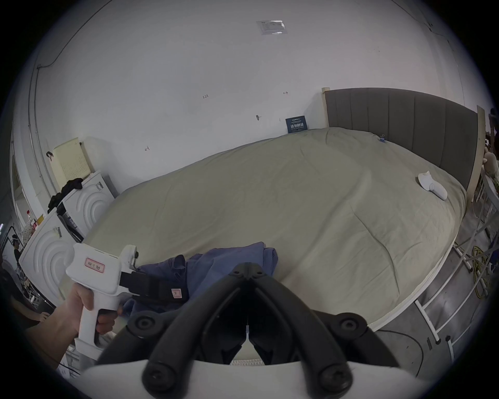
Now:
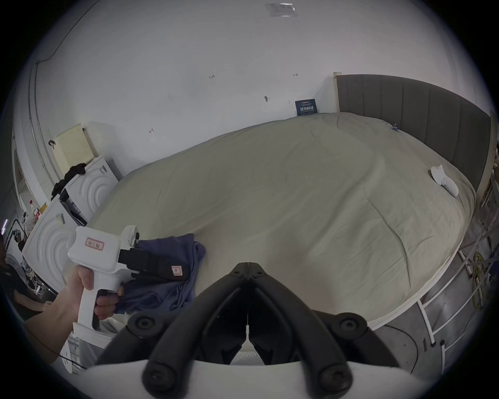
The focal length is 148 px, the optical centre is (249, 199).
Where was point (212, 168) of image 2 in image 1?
[206, 188]
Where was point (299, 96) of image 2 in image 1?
[289, 113]
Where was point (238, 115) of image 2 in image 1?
[230, 135]
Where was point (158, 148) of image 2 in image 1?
[153, 167]
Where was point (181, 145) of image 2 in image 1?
[176, 164]
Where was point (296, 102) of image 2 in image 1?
[287, 120]
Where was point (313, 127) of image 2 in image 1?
[303, 145]
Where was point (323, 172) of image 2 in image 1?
[311, 190]
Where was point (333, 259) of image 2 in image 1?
[321, 271]
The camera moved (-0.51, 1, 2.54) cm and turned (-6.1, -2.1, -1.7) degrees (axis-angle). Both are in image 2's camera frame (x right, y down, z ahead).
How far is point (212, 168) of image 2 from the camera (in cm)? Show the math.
Match in image 1: (206, 188)
Lens distortion: small
Corrected for the turn = (206, 188) rotated by (6.1, 2.1, 1.7) degrees = (212, 171)
Disparity in y = 171 - 168 = 3 px, too small to triangulate
Estimated depth ≈ 55.1 cm
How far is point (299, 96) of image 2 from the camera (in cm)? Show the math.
Match in image 1: (289, 113)
Lens distortion: too large to triangulate
Estimated depth ≈ 92.1 cm
